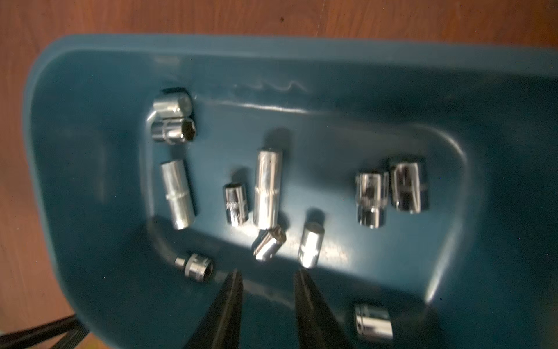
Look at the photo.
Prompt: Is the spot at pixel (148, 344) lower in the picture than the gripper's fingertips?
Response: yes

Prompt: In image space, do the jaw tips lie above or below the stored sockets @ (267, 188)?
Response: below

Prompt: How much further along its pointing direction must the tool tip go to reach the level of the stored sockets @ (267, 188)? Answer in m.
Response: around 0.045 metres

